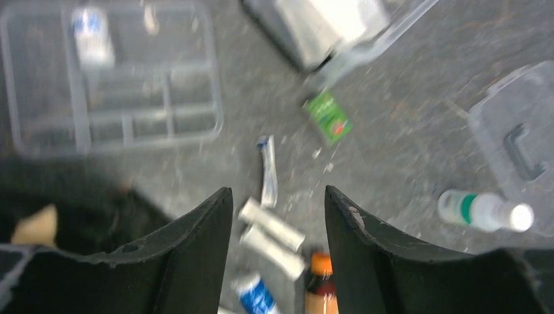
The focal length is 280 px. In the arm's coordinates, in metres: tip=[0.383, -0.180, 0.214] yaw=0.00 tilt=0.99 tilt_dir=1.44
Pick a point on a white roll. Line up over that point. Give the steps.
White roll: pixel (255, 215)
Spot straight below the gripper: (248, 189)
Offset right in the picture: about 0.007 m
Offset up in the picture: about -0.031 m
Picture right, in the arm's axes = (cos(yaw), sin(yaw)) = (cos(0.00), sin(0.00)) = (1.000, 0.000)
Picture up, in the arm's axes = (-sin(yaw), cos(yaw)) = (0.000, 1.000)
Move = offset right * picture right + offset up * picture up = 0.007 * (1.000, 0.000) + (-0.031) * (0.000, 1.000) = (0.007, -0.031) m
Target = tip + move = (0.383, -0.180) + (0.007, -0.031) = (0.390, -0.211) m
Length of the move = sqrt(0.007^2 + (-0.031)^2) = 0.032 m
Lined up already (within 0.02 m)? 0.032 >= 0.02, so no
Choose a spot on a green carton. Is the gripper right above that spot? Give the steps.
Green carton: pixel (329, 118)
Spot straight below the gripper: (248, 189)
Offset right in the picture: about 0.097 m
Offset up in the picture: about 0.086 m
Picture right, in the arm's axes = (cos(yaw), sin(yaw)) = (cos(0.00), sin(0.00)) = (1.000, 0.000)
Picture up, in the arm's axes = (-sin(yaw), cos(yaw)) = (0.000, 1.000)
Move = offset right * picture right + offset up * picture up = 0.097 * (1.000, 0.000) + 0.086 * (0.000, 1.000) = (0.097, 0.086) m
Target = tip + move = (0.383, -0.180) + (0.097, 0.086) = (0.480, -0.094) m
Length of the move = sqrt(0.097^2 + 0.086^2) = 0.130 m
Lined up (within 0.02 m)? 0.130 >= 0.02, so no
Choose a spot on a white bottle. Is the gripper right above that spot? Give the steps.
White bottle: pixel (481, 210)
Spot straight below the gripper: (248, 189)
Offset right in the picture: about 0.266 m
Offset up in the picture: about -0.027 m
Picture right, in the arm's axes = (cos(yaw), sin(yaw)) = (cos(0.00), sin(0.00)) = (1.000, 0.000)
Picture up, in the arm's axes = (-sin(yaw), cos(yaw)) = (0.000, 1.000)
Move = offset right * picture right + offset up * picture up = 0.266 * (1.000, 0.000) + (-0.027) * (0.000, 1.000) = (0.266, -0.027) m
Target = tip + move = (0.383, -0.180) + (0.266, -0.027) = (0.649, -0.207) m
Length of the move = sqrt(0.266^2 + (-0.027)^2) = 0.267 m
Lined up (within 0.02 m)? 0.267 >= 0.02, so no
